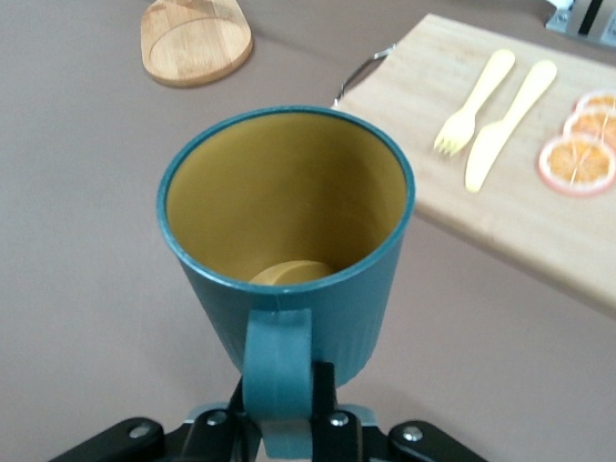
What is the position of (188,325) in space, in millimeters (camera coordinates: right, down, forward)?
(-94, 74, 336)

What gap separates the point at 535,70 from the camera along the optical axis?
0.41 metres

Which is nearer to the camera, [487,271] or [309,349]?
[309,349]

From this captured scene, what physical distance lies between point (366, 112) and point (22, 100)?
430 millimetres

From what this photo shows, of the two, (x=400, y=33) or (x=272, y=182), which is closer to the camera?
(x=272, y=182)

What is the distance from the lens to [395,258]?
0.14m

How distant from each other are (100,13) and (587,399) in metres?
0.74

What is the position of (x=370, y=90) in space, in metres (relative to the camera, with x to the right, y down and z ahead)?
(0.063, -0.141, 0.435)

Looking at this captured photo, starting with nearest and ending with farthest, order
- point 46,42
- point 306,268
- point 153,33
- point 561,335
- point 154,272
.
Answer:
1. point 306,268
2. point 561,335
3. point 154,272
4. point 153,33
5. point 46,42

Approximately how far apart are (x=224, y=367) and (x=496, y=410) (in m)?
0.19

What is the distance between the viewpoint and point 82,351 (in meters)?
0.34

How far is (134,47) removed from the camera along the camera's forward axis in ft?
1.87

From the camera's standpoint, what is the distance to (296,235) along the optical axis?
0.21 m

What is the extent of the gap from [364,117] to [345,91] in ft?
0.21

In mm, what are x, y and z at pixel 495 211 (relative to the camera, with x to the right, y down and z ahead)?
(148, -15, 337)

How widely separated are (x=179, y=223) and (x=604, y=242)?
0.31 meters

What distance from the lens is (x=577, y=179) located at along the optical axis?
1.108ft

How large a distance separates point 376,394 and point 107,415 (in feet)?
0.63

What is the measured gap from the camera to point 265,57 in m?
0.52

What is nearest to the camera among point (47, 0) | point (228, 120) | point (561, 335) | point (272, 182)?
point (228, 120)

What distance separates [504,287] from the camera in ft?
1.04

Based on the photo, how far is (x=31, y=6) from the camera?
2.214 feet

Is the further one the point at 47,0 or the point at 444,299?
the point at 47,0
